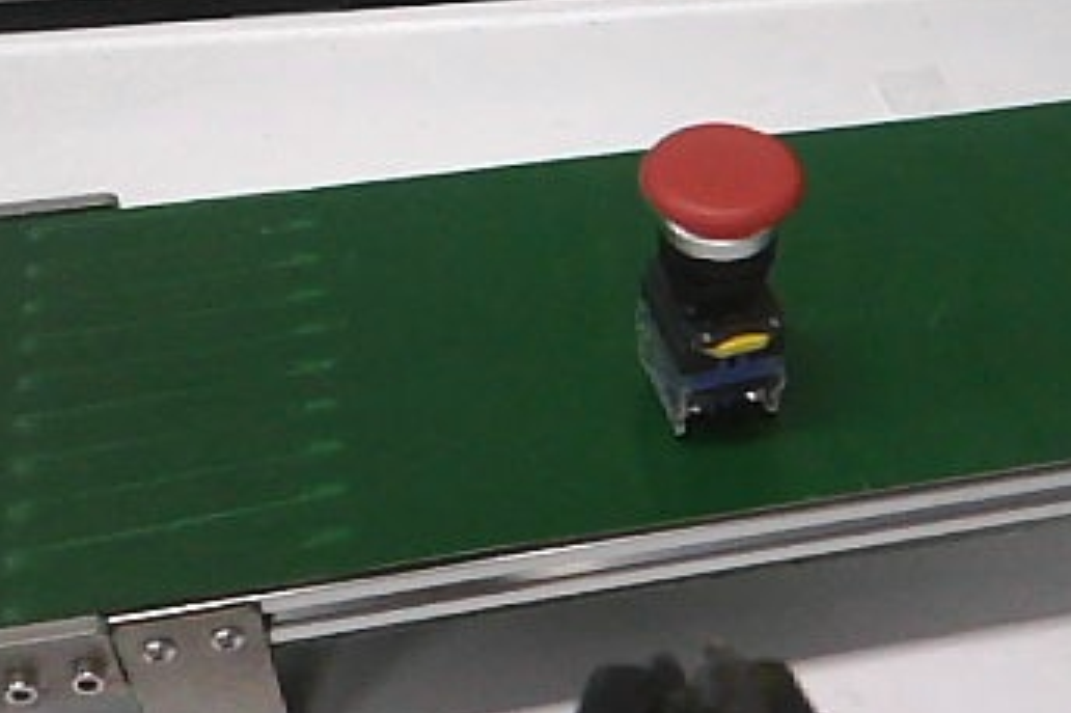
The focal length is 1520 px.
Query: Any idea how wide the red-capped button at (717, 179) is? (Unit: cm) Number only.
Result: 3.8
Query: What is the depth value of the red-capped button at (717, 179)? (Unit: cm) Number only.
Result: 35.6
